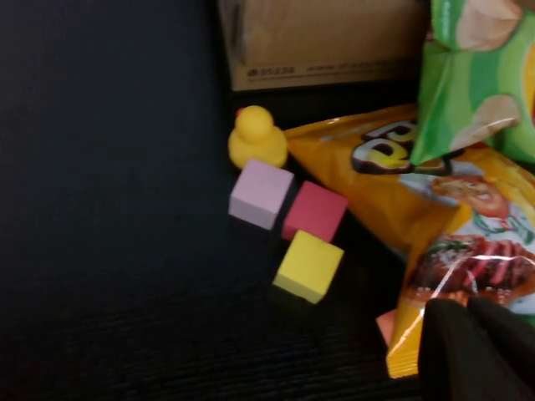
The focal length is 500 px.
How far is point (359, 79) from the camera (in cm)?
46.7
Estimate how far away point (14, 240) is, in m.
0.38
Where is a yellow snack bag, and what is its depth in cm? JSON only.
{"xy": [456, 212], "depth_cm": 29.4}
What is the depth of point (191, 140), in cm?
42.9
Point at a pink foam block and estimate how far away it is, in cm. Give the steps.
Location: (262, 185)
Edges: (247, 221), (270, 165)
Span in the image = √((270 - 247)² + (221 - 165)²) = 61 px
Actual span ≈ 4.7 cm
Distance from the camera = focal length × actual span / span in the image = 500 × 4.7 / 61 = 38.5 cm
